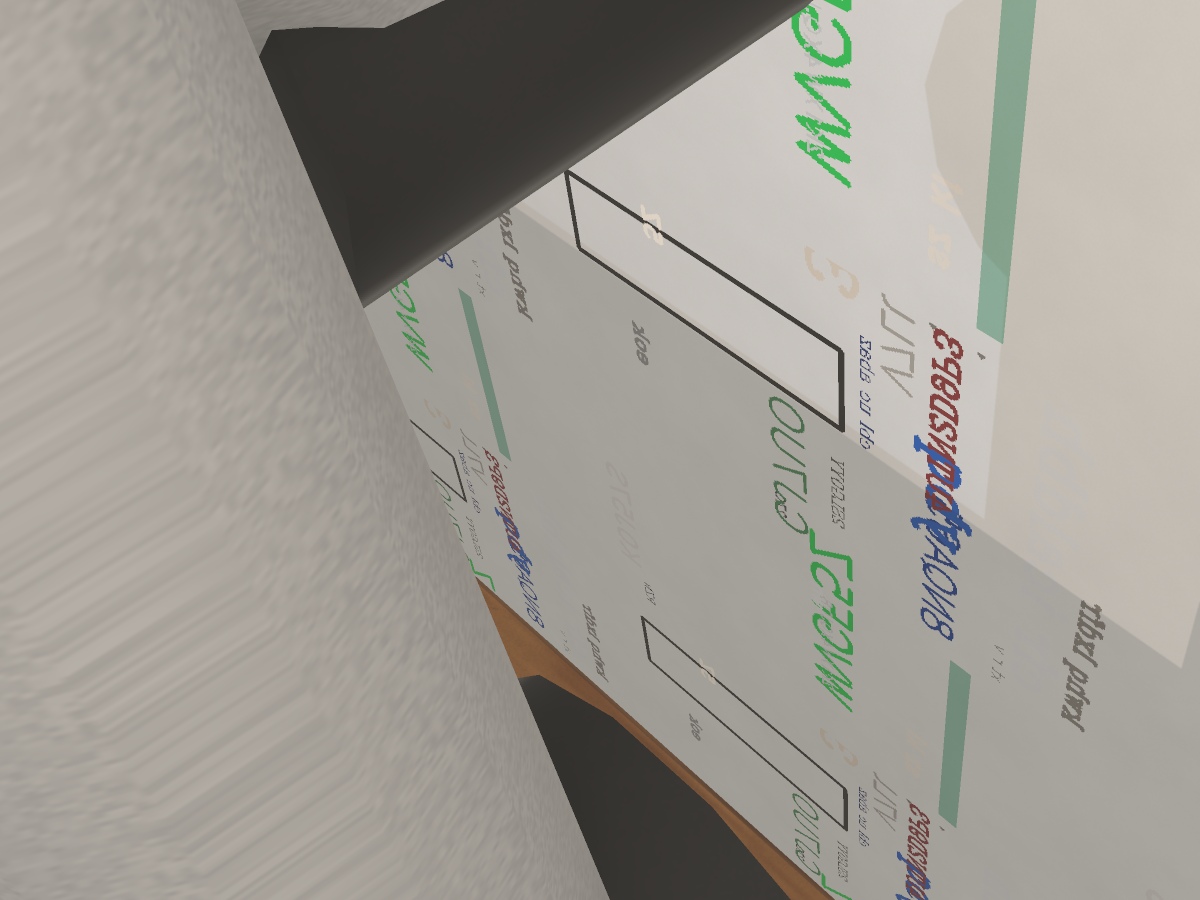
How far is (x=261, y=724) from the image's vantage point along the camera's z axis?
13.9 centimetres

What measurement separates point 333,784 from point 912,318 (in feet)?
1.522

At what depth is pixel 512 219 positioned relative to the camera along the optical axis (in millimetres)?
794

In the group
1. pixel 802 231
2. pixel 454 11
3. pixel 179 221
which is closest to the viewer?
pixel 179 221

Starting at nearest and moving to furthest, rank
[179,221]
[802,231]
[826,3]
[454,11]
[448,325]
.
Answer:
[179,221], [454,11], [826,3], [802,231], [448,325]

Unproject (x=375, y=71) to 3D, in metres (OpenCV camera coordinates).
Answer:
(-0.025, -0.043, 0.188)

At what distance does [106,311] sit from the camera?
0.375ft

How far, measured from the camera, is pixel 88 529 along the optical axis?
0.121 metres

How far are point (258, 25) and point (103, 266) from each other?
7.1 centimetres

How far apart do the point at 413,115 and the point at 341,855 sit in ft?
0.282

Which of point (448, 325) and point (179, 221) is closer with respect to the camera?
point (179, 221)

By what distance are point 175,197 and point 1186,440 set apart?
0.445 metres

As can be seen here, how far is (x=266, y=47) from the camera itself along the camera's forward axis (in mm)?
183

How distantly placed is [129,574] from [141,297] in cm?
2.2

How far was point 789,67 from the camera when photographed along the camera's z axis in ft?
1.819

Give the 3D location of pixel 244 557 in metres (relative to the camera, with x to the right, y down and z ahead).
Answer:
(-0.028, 0.008, 0.131)

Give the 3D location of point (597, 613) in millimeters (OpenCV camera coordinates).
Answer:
(-2, 102, 1040)

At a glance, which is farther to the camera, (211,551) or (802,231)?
(802,231)

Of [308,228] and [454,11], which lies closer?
[308,228]

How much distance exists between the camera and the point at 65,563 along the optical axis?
121 millimetres

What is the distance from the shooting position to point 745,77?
0.577m

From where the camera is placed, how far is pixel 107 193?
112mm
